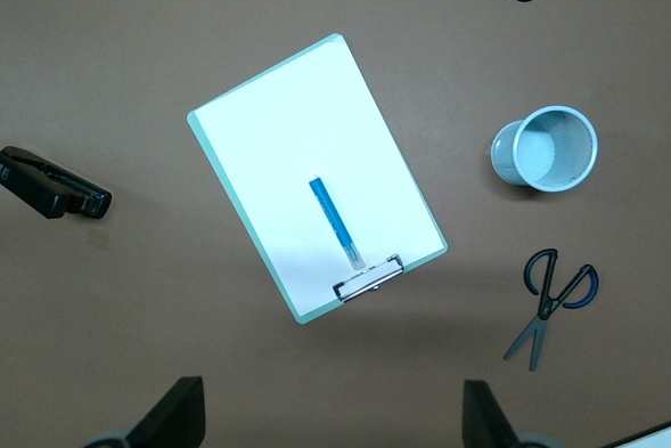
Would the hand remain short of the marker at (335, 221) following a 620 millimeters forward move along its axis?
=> No
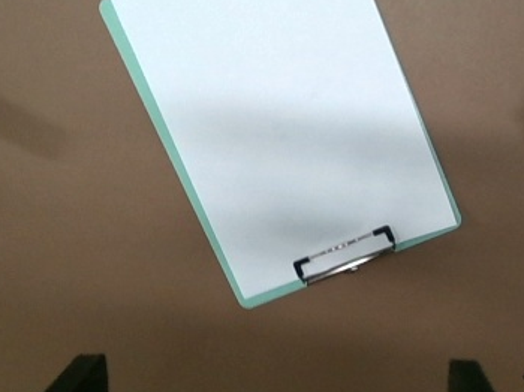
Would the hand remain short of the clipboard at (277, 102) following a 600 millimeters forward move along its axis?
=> No
